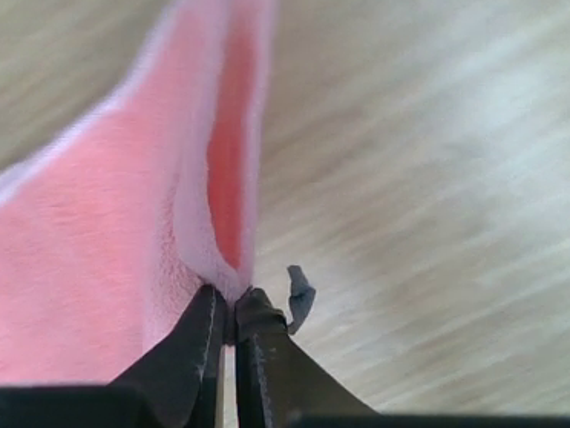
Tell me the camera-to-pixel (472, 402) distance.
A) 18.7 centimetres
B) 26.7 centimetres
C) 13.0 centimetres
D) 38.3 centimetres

B) 26.7 centimetres

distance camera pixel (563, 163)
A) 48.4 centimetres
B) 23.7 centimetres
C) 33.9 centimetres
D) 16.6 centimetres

B) 23.7 centimetres

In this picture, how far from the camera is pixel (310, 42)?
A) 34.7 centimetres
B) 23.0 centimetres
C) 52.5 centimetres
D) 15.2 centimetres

B) 23.0 centimetres

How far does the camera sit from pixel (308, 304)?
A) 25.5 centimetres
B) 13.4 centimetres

A) 25.5 centimetres

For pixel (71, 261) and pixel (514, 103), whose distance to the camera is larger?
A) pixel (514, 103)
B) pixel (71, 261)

B) pixel (71, 261)

